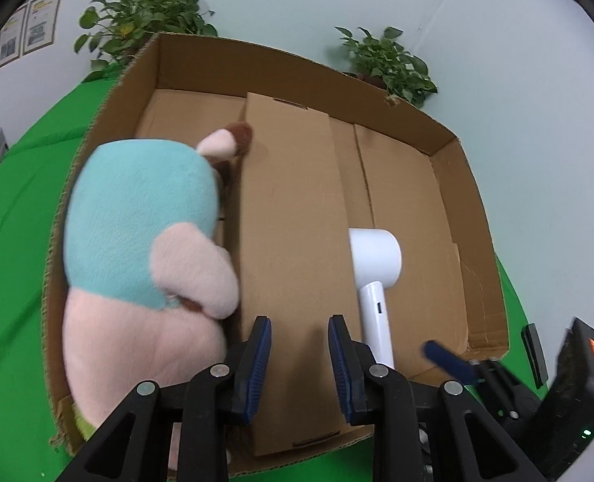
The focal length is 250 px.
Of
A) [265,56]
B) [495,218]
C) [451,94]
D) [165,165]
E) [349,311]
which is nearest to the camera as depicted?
[165,165]

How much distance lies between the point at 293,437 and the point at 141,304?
4.48 inches

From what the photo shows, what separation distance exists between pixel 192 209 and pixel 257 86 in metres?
0.233

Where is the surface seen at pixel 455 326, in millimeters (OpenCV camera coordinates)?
(233, 122, 295)

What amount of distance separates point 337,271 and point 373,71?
0.971 meters

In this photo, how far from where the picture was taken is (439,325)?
282 mm

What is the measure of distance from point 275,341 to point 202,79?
29.3 cm

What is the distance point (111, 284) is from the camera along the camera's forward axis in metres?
0.087

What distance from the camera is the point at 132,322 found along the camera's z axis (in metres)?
0.087

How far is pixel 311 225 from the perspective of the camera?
0.173m

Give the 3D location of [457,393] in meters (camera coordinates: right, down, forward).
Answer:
(0.054, 0.051, 0.059)

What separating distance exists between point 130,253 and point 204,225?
4.1cm

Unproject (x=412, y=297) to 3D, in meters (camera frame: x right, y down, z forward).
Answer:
(0.141, 0.067, 0.276)

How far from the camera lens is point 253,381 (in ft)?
0.242

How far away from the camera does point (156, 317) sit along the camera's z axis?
94 millimetres

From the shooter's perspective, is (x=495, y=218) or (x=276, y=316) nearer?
(x=276, y=316)

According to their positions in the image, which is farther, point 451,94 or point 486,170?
point 451,94

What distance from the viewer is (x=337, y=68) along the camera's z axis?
100.9 centimetres

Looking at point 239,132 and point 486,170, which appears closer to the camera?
point 239,132

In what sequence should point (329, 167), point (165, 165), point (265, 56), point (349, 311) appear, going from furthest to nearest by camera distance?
point (265, 56)
point (329, 167)
point (349, 311)
point (165, 165)

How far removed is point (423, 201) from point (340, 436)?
1.117ft

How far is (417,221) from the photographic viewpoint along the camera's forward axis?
32.7 centimetres

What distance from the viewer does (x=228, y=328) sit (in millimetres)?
142
